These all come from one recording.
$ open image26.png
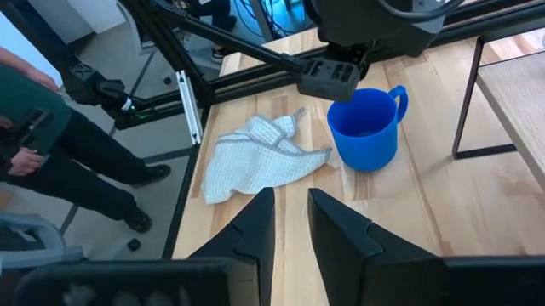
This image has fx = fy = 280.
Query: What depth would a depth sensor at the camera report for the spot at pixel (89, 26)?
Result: 4.22 m.
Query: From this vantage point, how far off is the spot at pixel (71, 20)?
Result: 4.09 m.
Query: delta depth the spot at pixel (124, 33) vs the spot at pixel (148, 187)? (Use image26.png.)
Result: 2.00 m.
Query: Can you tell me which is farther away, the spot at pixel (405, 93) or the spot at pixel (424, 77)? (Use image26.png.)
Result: The spot at pixel (424, 77).
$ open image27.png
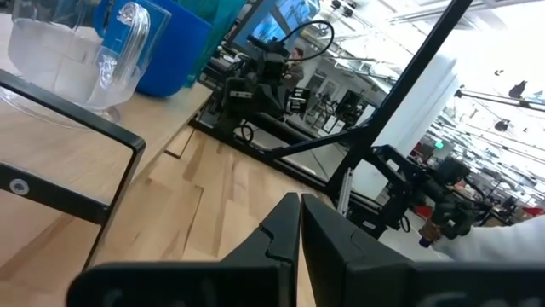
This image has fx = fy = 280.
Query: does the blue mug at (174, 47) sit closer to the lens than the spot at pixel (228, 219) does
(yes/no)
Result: Yes.
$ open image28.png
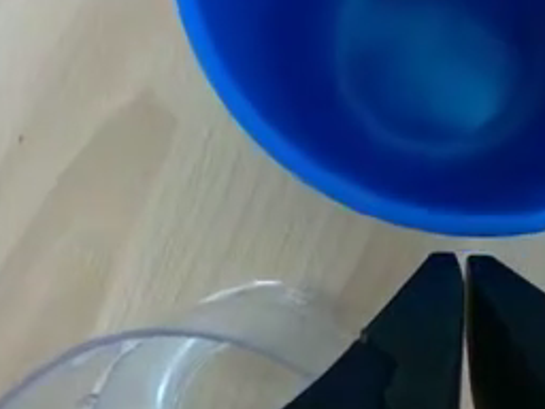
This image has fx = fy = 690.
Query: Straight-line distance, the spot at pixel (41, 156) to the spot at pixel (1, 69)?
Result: 0.03 m.
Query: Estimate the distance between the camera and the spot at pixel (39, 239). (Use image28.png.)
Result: 0.20 m.
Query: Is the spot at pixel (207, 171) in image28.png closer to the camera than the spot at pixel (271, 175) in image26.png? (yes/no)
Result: Yes.
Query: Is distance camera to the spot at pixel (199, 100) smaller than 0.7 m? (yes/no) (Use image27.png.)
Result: Yes.
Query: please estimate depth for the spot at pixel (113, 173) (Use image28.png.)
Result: 0.20 m.
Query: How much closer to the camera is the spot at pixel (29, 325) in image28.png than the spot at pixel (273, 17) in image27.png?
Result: 0.86 m.
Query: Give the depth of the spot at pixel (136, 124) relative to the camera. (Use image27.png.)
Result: 0.23 m.
